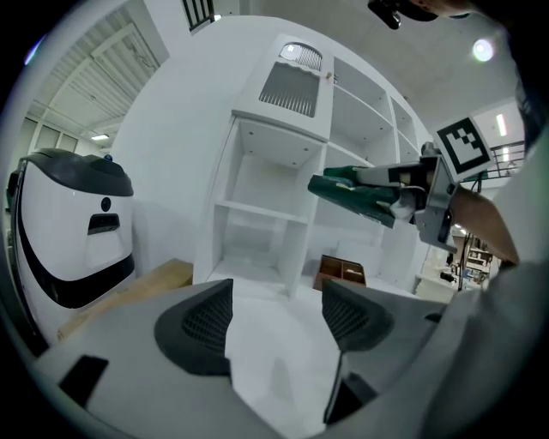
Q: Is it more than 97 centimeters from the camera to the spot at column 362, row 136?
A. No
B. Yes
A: A
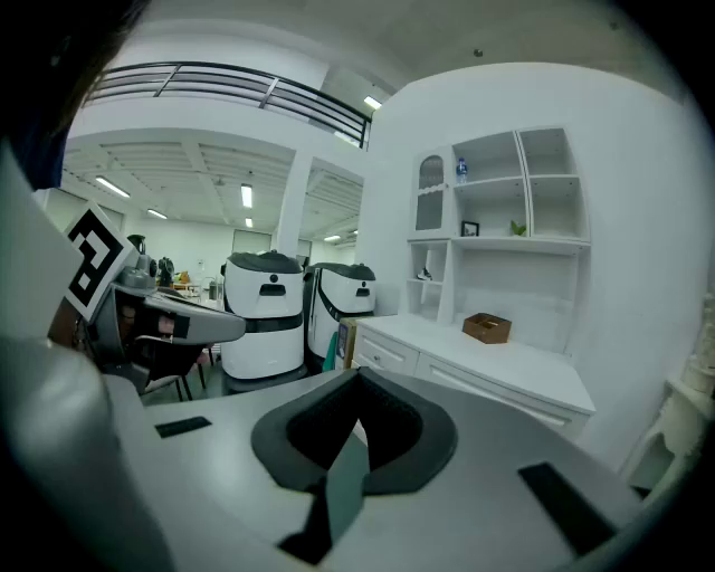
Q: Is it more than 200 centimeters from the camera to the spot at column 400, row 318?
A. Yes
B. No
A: B
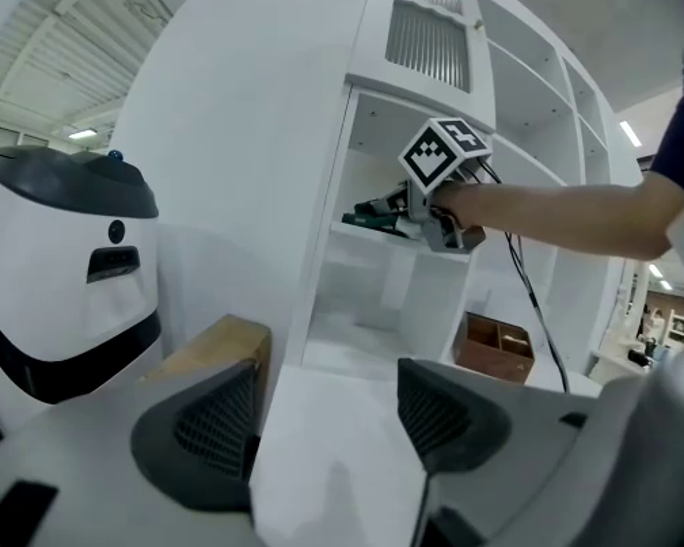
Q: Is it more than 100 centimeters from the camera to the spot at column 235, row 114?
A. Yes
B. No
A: B
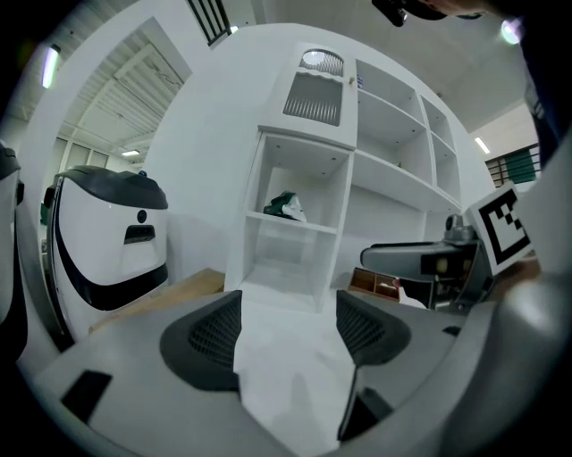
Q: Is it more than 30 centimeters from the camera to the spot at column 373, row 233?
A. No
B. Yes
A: B
